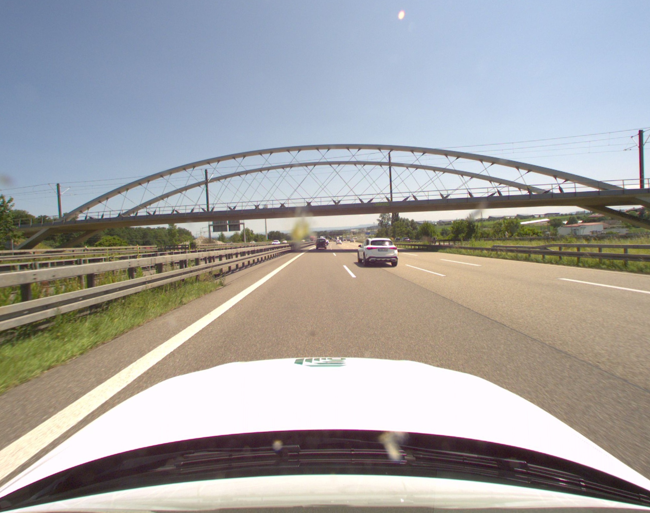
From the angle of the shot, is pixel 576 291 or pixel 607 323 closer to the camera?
pixel 607 323

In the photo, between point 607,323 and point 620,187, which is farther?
point 620,187

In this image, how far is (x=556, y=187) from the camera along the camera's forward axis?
119 feet

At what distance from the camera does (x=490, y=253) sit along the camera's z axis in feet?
85.0

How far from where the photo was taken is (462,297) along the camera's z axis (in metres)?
8.25

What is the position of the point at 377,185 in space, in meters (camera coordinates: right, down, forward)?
(6.70, -9.07, 40.50)

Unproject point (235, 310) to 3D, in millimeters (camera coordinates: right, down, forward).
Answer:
(-1953, 1159, 6854)

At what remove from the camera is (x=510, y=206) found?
4566 cm

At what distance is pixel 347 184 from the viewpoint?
4129 centimetres

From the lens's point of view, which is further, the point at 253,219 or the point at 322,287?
the point at 253,219

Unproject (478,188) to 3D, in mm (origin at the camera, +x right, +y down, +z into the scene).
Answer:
(18138, -8086, 37630)

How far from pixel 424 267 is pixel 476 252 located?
1346 centimetres

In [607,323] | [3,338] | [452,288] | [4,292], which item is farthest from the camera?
[452,288]

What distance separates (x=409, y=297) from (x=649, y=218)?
171 feet

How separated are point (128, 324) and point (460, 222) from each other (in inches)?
3254

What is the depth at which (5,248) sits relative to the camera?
25191mm

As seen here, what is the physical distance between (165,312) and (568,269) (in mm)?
17157

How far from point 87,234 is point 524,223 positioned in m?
81.6

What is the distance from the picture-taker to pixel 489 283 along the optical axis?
34.8ft

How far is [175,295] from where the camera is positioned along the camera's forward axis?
7558mm

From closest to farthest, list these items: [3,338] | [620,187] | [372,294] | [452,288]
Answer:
[3,338]
[372,294]
[452,288]
[620,187]

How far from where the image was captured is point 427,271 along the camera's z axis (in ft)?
48.3

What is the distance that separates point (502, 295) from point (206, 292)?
324 inches
